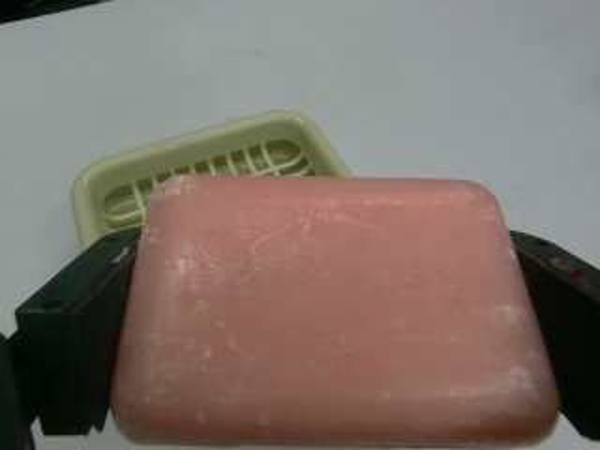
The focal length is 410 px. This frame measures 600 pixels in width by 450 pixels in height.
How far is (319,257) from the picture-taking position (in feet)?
0.239

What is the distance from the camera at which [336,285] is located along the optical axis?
70mm

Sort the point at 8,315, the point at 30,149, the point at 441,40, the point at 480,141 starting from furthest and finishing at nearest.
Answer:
the point at 441,40
the point at 480,141
the point at 30,149
the point at 8,315

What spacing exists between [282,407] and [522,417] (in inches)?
1.42

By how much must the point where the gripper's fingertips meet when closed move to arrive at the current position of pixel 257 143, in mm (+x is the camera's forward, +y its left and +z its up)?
(98, 26, 49)

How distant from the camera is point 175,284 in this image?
69 millimetres

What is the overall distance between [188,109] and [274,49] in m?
0.089

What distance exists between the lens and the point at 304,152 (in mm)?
209

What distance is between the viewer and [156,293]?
68 mm

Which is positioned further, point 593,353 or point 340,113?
point 340,113

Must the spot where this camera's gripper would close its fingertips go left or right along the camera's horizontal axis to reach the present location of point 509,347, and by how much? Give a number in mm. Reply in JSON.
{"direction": "right", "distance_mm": 30}

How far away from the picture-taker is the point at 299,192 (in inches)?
3.16

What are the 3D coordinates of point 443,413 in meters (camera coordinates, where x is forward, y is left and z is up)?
(0.062, -0.021, -0.028)

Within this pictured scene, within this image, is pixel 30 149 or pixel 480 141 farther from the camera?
pixel 480 141

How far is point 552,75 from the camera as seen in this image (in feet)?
1.004

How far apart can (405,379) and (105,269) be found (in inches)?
2.11

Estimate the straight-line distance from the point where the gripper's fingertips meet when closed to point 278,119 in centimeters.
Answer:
11.5

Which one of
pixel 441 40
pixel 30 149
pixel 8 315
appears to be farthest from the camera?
pixel 441 40

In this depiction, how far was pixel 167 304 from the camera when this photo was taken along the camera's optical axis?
67mm

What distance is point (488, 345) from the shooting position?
0.067m

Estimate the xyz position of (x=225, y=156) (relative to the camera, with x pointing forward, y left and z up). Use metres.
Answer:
(0.206, 0.038, 0.035)

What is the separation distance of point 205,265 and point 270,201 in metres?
0.018

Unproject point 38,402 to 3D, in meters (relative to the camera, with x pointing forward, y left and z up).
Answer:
(0.061, 0.041, -0.028)

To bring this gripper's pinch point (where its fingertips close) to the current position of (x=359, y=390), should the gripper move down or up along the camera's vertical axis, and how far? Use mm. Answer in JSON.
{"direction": "down", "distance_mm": 19}

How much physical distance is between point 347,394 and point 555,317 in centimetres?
4.1

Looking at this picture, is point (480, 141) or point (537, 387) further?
point (480, 141)

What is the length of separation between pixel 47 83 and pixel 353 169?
0.209 m
